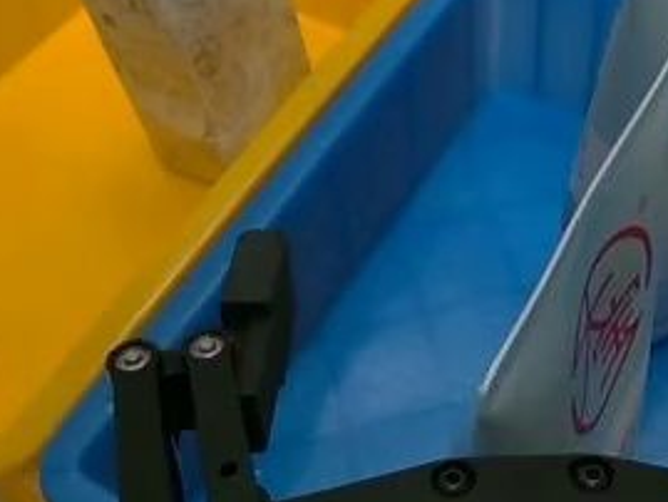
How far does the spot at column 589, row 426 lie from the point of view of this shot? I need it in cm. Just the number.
17.1
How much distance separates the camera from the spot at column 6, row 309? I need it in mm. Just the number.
352
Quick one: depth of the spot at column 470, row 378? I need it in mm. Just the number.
313
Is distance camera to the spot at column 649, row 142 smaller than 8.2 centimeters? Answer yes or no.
no
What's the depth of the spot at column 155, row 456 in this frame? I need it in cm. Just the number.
14.7
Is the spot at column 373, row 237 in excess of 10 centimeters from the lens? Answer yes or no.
yes
